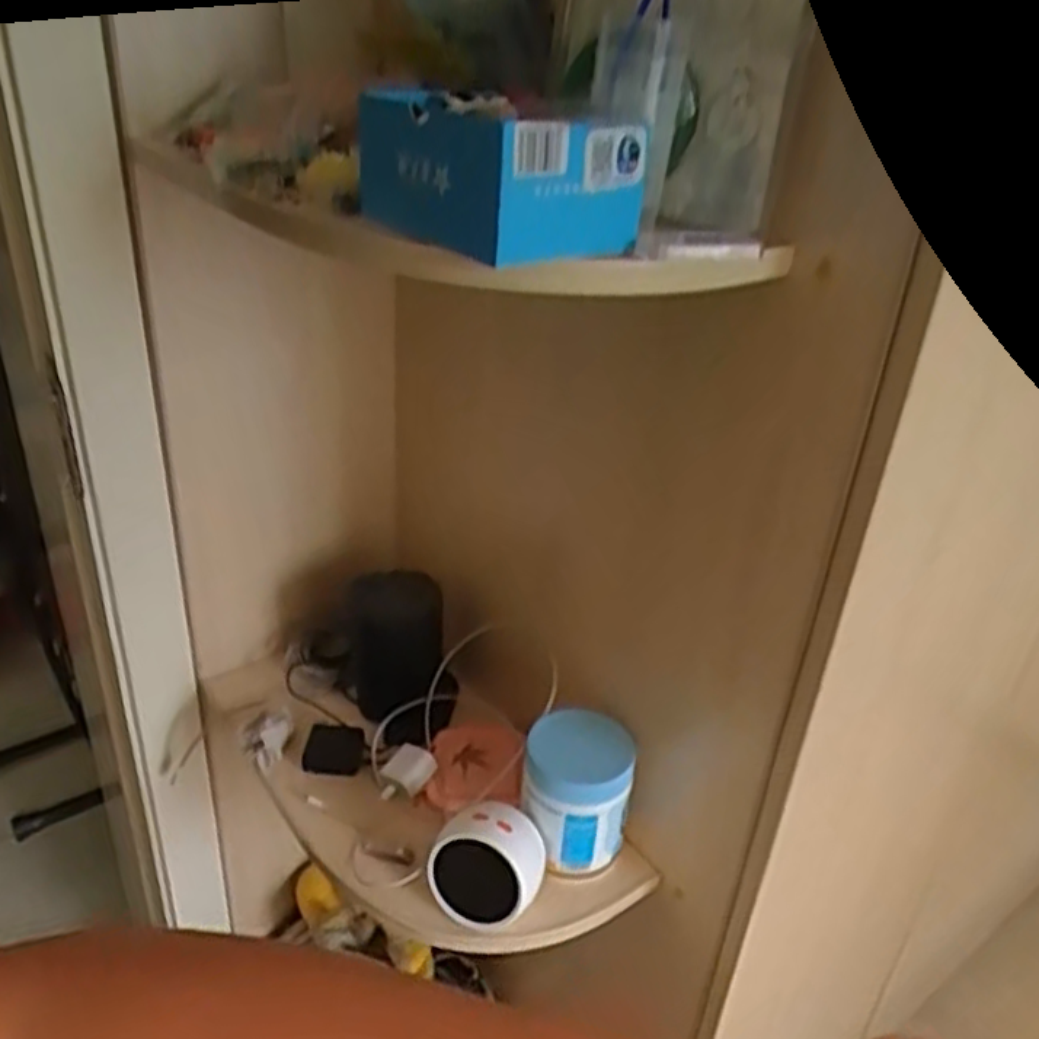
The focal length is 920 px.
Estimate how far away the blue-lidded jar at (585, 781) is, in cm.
81.0
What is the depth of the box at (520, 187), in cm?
51.1
